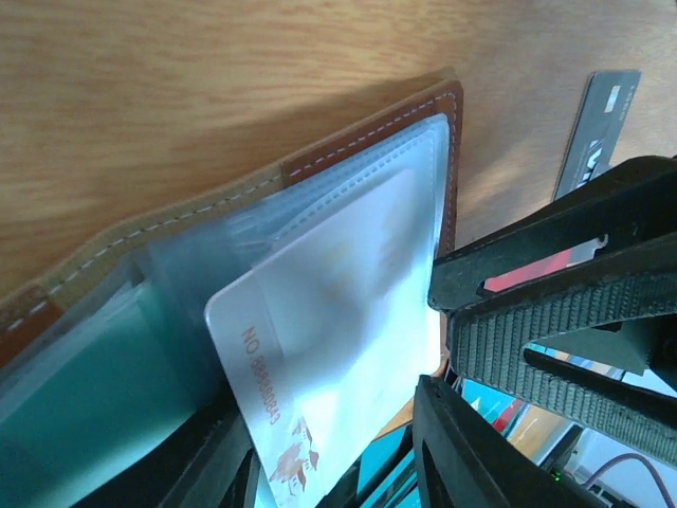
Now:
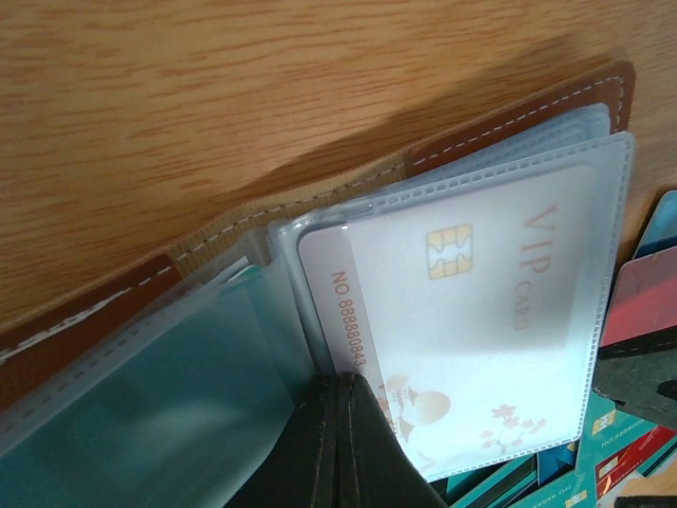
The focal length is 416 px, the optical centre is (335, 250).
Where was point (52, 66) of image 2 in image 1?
[124, 81]
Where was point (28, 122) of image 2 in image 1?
[90, 127]
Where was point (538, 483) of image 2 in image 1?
hidden
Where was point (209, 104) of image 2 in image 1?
[239, 129]
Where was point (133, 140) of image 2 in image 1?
[174, 153]
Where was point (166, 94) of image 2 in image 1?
[208, 117]
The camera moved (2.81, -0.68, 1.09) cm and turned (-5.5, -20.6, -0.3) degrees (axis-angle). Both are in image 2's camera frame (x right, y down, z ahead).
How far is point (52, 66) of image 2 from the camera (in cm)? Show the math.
In image 1: (124, 81)
Lens distortion: small
With the camera's turn undone = (124, 81) rotated by (5.5, 20.6, 0.3) degrees = (285, 53)
Parallax in x = 285 - 52 = 233 px
Pixels from centre = 285 - 335 = -50 px
Depth = (focal length * move right - pixels from centre * move ahead) / parallax = (416 * 2.81 - (-50) * 1.09) / 233 = (1168.96 - (-54.5)) / 233 = 1223.46 / 233 = 5.3 cm
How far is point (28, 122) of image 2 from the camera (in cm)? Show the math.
In image 1: (90, 127)
Lens distortion: small
With the camera's turn undone = (90, 127) rotated by (5.5, 20.6, 0.3) degrees = (259, 100)
Parallax in x = 259 - 28 = 231 px
Pixels from centre = 259 - 335 = -76 px
Depth = (focal length * move right - pixels from centre * move ahead) / parallax = (416 * 2.81 - (-76) * 1.09) / 231 = (1168.96 - (-82.84)) / 231 = 1251.8 / 231 = 5.4 cm
